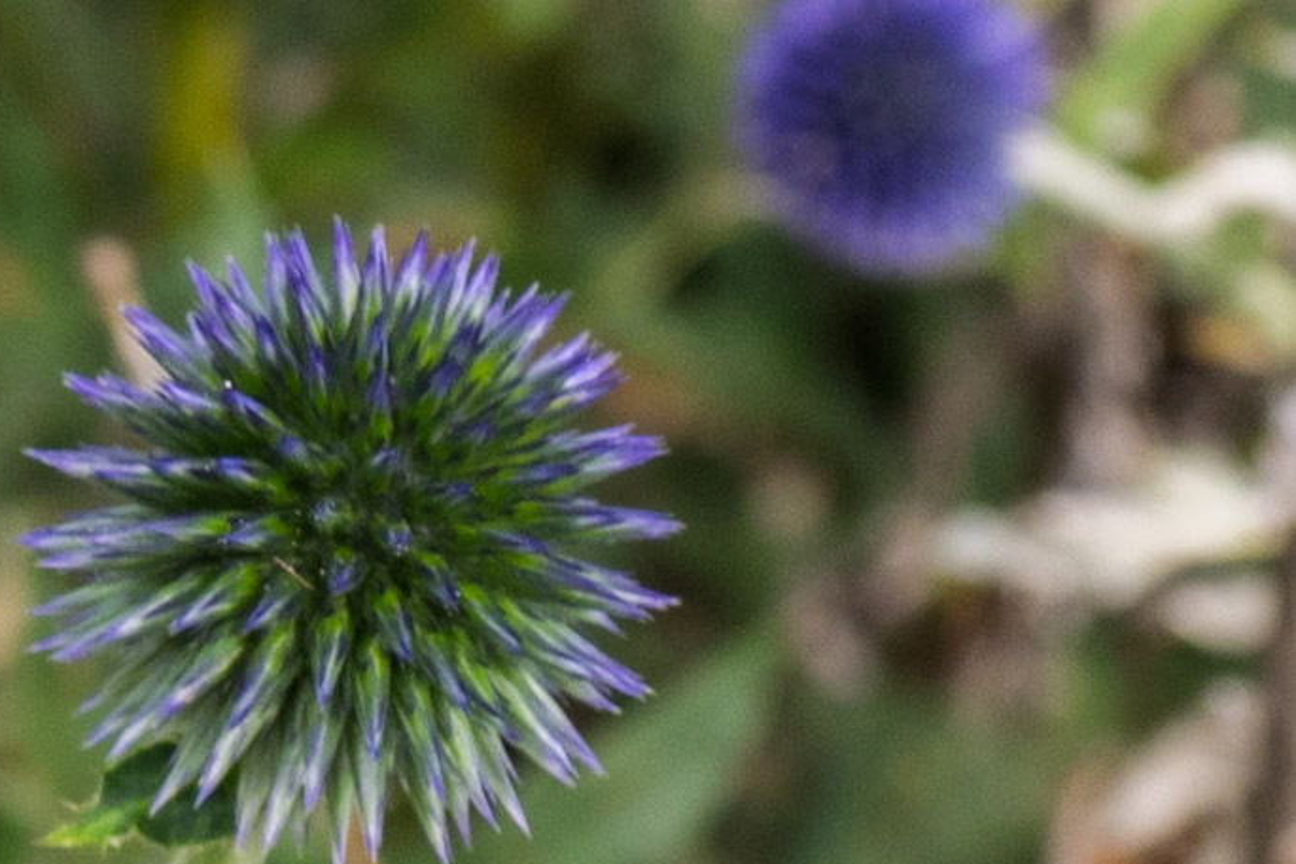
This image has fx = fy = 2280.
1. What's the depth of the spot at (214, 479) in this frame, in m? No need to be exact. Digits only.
0.14
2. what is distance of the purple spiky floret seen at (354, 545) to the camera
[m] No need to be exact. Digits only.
0.14
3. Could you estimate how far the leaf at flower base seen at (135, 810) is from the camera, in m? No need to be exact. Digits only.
0.14
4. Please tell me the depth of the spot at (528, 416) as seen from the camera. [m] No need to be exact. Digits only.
0.15
